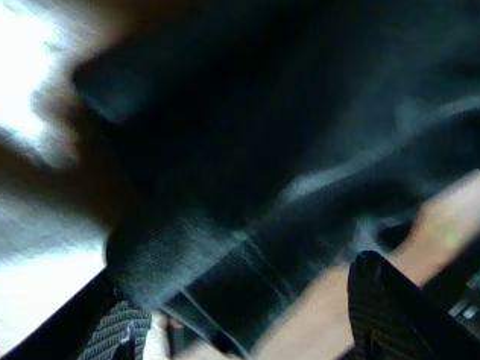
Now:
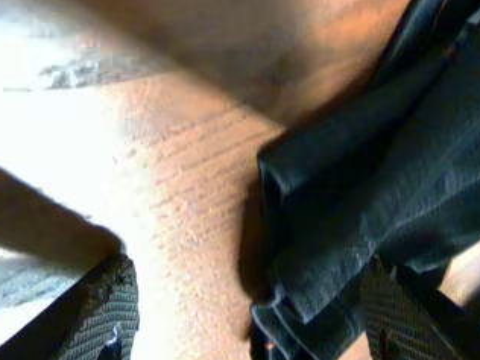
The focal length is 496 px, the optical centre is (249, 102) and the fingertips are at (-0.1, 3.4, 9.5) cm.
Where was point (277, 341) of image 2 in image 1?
[184, 319]
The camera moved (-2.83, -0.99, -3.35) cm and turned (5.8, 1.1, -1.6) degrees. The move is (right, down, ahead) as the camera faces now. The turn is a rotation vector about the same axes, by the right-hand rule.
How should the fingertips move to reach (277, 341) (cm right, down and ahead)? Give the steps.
In image 1: (184, 319)
Lens distortion: small
With the camera's turn undone = (184, 319) rotated by (-5.8, -1.1, 1.6) degrees = (164, 380)
Shift in x = 164 - 277 = -113 px
Pixels from centre = 164 - 249 = -85 px
Depth = (focal length * move right - pixels from centre * move ahead) / shift = (496 * (-2.83) - (-85) * (-3.35)) / (-113) = (-1403.68 - 284.75) / (-113) = -1688.43 / (-113) = 14.9 cm
Right of the camera = (x - centre x) * depth / focal length = (277 - 249) * 14.9 / 496 = 0.8 cm
Down from the camera = (y - centre y) * depth / focal length = (341 - 102) * 14.9 / 496 = 7.2 cm
Offset = (right, down, depth) - fingertips = (0.8, 7.2, 14.9) - (-0.1, 3.4, 9.5) = (0.9, 3.8, 5.4) cm
Between the fingers? no
